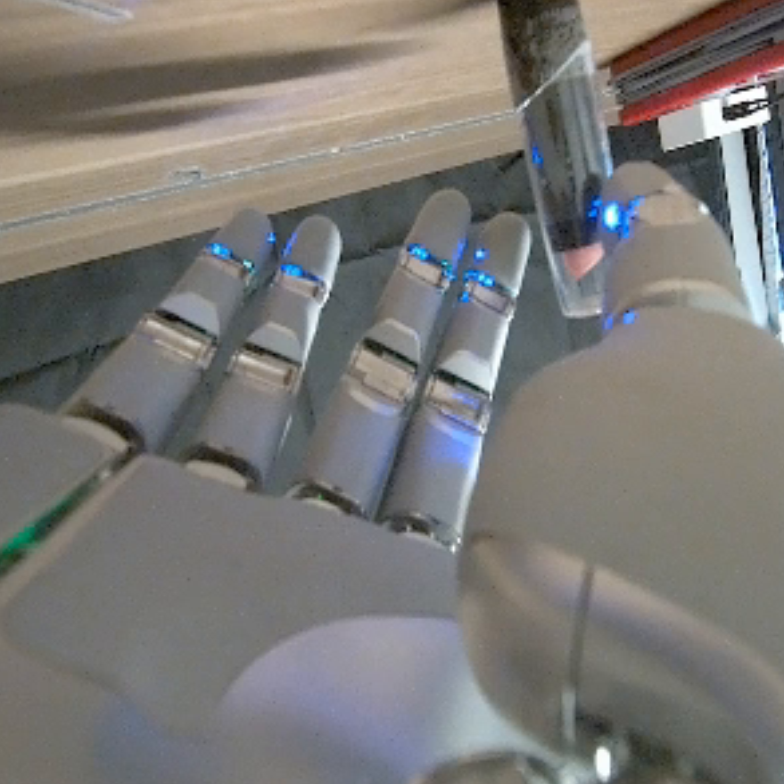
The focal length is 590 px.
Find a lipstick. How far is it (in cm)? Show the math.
Pixel: (555, 100)
Endpoints: (527, 146), (606, 130)
Size in pixels = √((606 − 527)² + (146 − 130)²) = 81 px
True size ≈ 1.9 cm
Depth = focal length × true size / size in pixels = 590 × 1.9 / 81 = 13.8 cm
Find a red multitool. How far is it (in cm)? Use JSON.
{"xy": [755, 22], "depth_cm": 22.4}
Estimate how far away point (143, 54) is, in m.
0.12
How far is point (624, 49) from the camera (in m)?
0.27
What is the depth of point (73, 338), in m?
0.56
